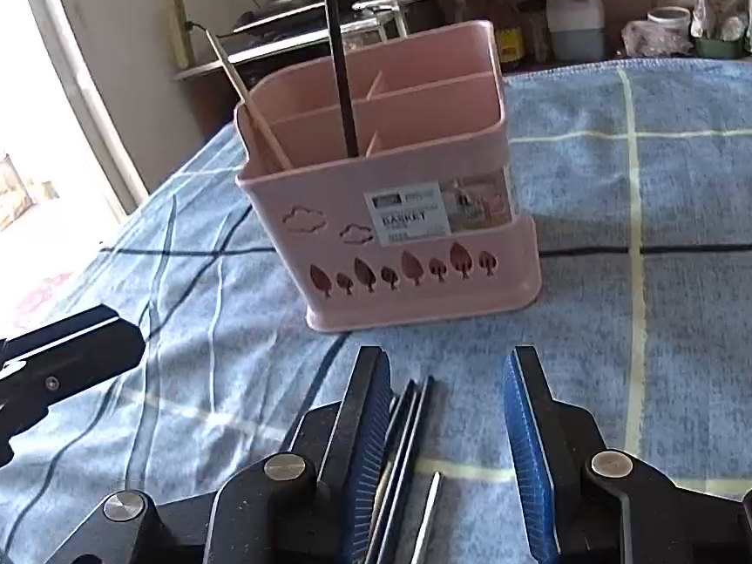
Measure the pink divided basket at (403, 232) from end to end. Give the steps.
Real size: about 17.0 cm
Endpoints: (352, 51), (412, 321)
Size in pixels = sqrt((412 - 352)^2 + (321 - 51)^2) = 277 px
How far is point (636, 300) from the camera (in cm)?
27.7
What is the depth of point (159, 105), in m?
1.398
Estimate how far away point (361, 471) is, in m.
0.083
